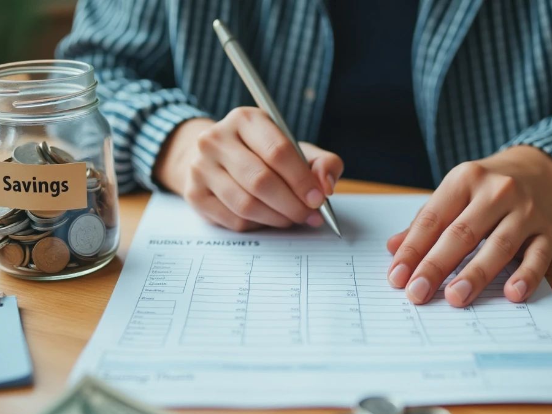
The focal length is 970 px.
Can you see whether the glass savings jar at (x=45, y=171) or the silver pen at (x=264, y=100) is farther from the camera? Answer in a sentence.
Of the two, the glass savings jar at (x=45, y=171) and the silver pen at (x=264, y=100), the farther is the silver pen.

How big is the silver pen at (x=264, y=100) along its longest side, in inches? Answer in a sentence.
Tip to tip, the silver pen at (x=264, y=100) measures about 5.8 inches.

Set the gripper width for the silver pen at (x=264, y=100): how wide is it, in inches? Answer in a sentence.
The span of the silver pen at (x=264, y=100) from edge to edge is 0.3 inches.

